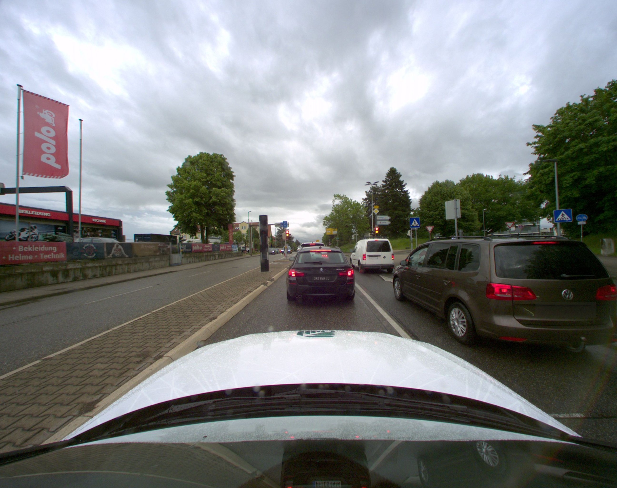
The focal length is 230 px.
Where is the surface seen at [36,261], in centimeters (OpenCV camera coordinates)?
(-1261, 87, 1053)

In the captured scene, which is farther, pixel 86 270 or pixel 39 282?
pixel 86 270

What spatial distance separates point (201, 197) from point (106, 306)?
33.0m

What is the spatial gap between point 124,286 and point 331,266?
34.1 feet

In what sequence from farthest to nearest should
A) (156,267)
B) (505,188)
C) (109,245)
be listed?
(505,188), (156,267), (109,245)

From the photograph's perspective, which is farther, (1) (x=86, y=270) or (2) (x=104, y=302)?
(1) (x=86, y=270)

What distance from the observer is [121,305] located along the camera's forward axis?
6.44 meters

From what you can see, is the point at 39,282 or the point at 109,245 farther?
the point at 109,245

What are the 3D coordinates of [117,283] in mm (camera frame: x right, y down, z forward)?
(-10072, 2079, 11932)

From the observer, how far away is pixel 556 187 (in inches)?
820

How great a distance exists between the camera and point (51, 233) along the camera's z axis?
26.1m

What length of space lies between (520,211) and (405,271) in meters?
79.8

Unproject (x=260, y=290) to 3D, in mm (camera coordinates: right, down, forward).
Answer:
(-1699, 1524, 7507)

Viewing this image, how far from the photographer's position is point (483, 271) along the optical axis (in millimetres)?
3180

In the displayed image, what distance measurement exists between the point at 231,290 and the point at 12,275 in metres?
10.1

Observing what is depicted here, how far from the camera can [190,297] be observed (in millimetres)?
6342

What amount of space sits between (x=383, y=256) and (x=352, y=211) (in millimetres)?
40973

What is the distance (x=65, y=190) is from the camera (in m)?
27.6

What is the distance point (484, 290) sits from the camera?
306cm

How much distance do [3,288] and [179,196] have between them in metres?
26.7

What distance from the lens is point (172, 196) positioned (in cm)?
3877

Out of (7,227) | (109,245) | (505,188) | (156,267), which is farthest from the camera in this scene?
(505,188)

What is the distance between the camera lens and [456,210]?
37.4 metres
